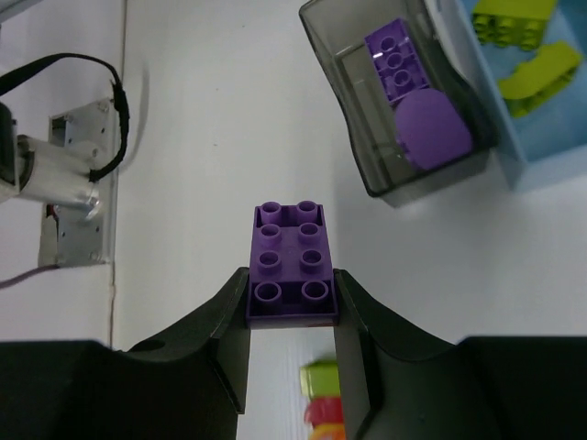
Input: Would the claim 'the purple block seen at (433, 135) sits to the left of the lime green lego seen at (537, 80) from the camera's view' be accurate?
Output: Yes
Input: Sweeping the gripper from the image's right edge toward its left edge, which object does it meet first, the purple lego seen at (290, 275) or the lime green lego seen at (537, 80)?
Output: The lime green lego
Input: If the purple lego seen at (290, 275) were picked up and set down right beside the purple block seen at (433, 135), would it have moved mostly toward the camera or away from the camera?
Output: Away from the camera
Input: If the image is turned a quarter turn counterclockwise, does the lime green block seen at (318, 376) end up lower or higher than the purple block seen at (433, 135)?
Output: Lower
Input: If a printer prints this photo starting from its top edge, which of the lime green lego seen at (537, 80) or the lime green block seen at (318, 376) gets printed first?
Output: The lime green lego
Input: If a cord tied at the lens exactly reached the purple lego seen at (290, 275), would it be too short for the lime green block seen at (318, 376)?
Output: Yes
